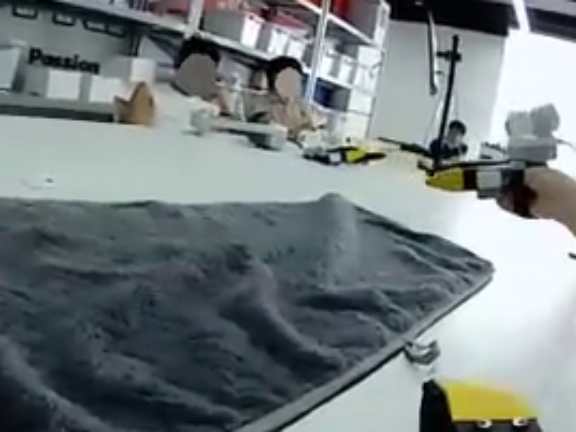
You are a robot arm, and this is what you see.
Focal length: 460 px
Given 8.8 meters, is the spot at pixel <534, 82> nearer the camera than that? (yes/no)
Yes.
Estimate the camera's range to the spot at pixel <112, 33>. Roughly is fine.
The depth at the spot at pixel <112, 33> is 2.8 meters.
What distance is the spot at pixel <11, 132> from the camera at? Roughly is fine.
The spot at pixel <11, 132> has a depth from the camera of 0.8 meters.
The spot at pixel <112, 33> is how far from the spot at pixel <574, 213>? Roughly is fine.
Going straight from the spot at pixel <574, 213> to the spot at pixel <112, 33> covers 3.1 meters.
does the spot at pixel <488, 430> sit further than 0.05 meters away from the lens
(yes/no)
Yes.
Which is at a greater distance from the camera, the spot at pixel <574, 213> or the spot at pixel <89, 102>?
Comparing the spot at pixel <89, 102> and the spot at pixel <574, 213>, the more distant object is the spot at pixel <89, 102>.
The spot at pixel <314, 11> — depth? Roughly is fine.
The spot at pixel <314, 11> sits 3.7 meters from the camera.
